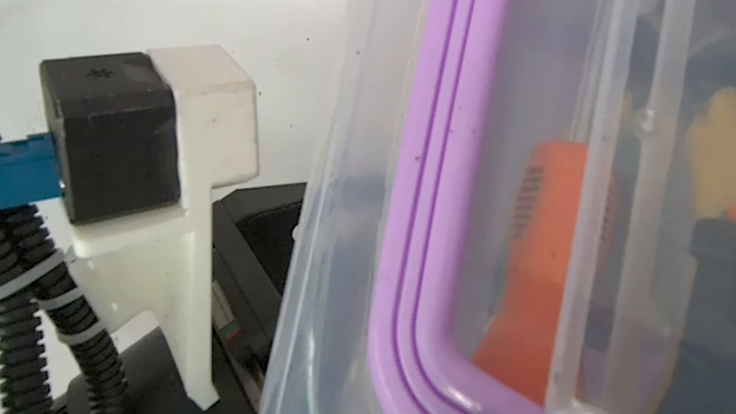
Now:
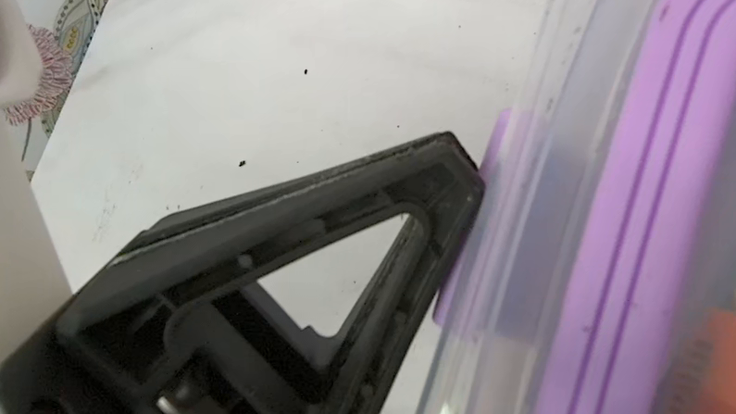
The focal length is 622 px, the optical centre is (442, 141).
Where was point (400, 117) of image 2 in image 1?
[308, 28]
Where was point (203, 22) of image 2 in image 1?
out of view
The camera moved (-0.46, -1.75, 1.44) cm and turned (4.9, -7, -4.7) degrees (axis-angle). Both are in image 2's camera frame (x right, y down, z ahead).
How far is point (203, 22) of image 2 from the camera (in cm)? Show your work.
Match in image 1: out of view, so can't triangulate
Depth by eye ≈ 46.6 cm
